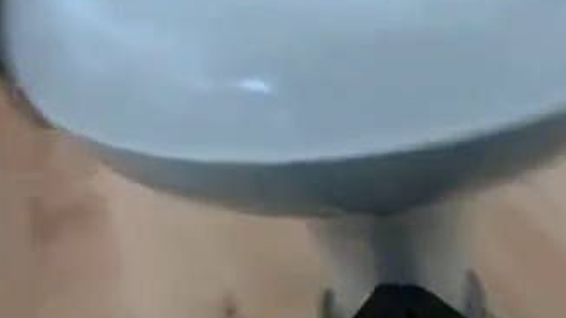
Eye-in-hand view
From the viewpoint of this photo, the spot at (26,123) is 16.1 inches away.
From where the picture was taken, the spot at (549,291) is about 8.3 inches away.
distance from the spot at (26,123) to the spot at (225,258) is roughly 8.5 inches
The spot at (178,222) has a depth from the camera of 11.6 inches.
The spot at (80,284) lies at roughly 10.8 inches from the camera.
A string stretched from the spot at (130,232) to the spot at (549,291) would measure 8.0 inches.
